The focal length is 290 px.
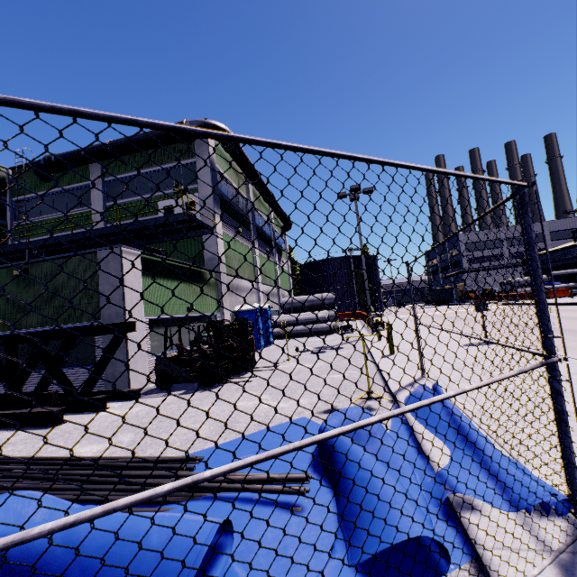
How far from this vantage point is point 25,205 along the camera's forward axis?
20.5 meters

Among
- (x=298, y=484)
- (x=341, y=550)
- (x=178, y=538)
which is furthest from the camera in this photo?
(x=298, y=484)

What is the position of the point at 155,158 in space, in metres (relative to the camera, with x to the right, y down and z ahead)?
(-8.93, -8.75, 19.38)

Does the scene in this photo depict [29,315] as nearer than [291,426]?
No

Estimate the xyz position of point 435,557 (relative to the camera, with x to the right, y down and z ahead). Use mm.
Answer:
(1149, 2110, 2262)

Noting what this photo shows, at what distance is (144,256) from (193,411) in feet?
22.5

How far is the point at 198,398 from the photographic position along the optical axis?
8.49 meters

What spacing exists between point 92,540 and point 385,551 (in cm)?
246

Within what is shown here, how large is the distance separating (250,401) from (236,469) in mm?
6698

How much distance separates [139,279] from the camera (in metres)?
10.6

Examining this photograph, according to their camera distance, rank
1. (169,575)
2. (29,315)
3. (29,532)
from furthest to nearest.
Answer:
(29,315) > (169,575) > (29,532)

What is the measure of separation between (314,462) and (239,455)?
124 cm

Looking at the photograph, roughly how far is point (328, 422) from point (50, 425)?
7.44 m

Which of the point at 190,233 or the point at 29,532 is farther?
the point at 190,233

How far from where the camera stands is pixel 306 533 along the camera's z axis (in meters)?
2.76

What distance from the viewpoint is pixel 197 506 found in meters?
3.21

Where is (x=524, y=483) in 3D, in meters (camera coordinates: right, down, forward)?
(2.36, 1.95, 2.89)

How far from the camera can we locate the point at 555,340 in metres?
11.9

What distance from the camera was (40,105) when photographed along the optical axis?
114 centimetres

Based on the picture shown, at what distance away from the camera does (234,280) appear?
67.6 ft

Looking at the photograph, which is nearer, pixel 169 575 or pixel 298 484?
pixel 169 575

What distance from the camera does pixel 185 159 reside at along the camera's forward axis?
62.1 feet

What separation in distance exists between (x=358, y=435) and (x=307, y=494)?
1327 mm
